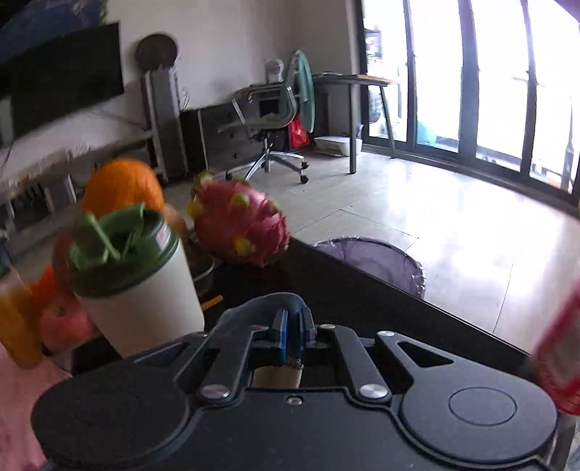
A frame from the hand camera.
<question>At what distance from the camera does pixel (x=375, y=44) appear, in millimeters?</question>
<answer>1741</answer>
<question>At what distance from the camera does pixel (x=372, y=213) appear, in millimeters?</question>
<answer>1239</answer>
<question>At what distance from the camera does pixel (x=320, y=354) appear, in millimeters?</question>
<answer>92</answer>
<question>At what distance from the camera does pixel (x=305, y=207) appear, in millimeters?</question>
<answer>1339</answer>
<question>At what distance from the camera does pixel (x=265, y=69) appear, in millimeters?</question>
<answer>2163</answer>
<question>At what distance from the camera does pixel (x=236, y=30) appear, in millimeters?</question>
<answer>1816</answer>
